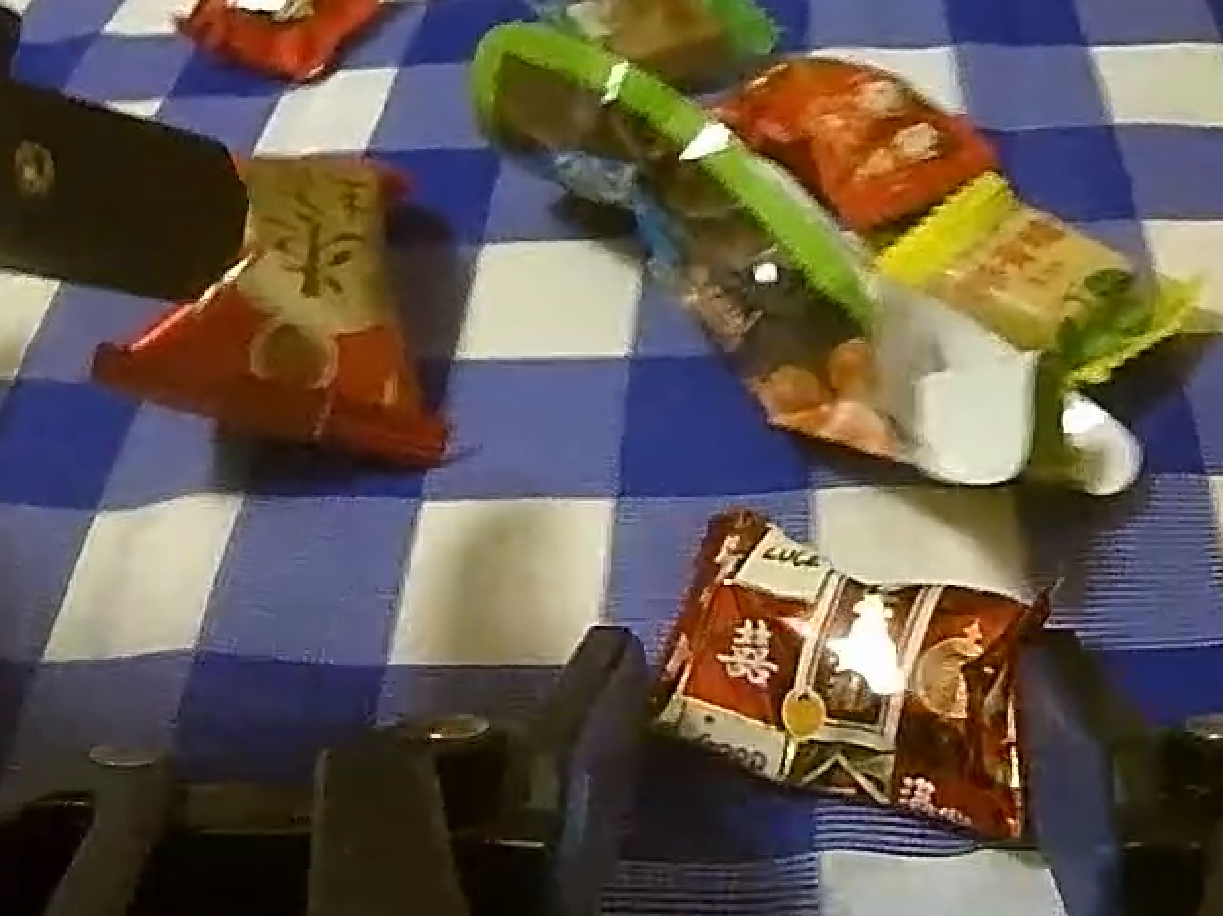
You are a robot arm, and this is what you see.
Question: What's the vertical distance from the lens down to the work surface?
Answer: 0.156 meters

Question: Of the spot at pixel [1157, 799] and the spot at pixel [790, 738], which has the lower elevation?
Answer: the spot at pixel [790, 738]

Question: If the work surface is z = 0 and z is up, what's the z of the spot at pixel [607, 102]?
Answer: 0.034 meters

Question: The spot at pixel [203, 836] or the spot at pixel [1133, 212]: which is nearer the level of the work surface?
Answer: the spot at pixel [1133, 212]

